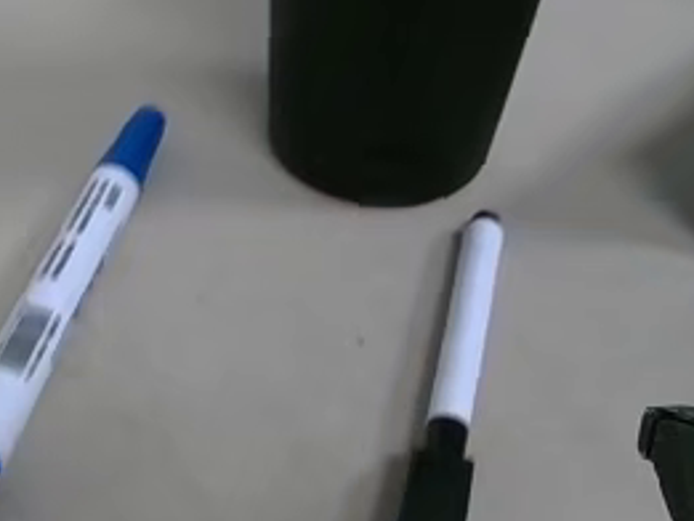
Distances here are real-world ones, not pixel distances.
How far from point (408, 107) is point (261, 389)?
66 mm

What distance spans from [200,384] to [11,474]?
40 millimetres

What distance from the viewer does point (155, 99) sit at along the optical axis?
261 millimetres

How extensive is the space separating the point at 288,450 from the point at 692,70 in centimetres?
16.9

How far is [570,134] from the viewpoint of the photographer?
0.880 feet

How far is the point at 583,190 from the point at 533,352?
5.5 centimetres

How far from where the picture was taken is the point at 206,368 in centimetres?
19.8

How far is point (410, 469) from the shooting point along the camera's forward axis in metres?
0.17

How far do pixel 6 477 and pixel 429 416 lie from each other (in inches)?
2.92

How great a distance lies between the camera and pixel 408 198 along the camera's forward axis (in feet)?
0.78

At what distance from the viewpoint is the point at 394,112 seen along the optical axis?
0.22 m

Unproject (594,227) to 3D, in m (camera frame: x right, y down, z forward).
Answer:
(0.054, -0.007, 0.244)

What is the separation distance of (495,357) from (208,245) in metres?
0.06

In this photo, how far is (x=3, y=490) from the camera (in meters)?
0.17

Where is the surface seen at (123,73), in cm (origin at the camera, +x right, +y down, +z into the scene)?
(-5.7, -4.8, 26.6)

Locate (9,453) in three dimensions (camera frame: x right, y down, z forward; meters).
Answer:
(-0.055, 0.032, 0.166)

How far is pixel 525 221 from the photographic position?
24.2 centimetres

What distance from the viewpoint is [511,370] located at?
8.20 inches
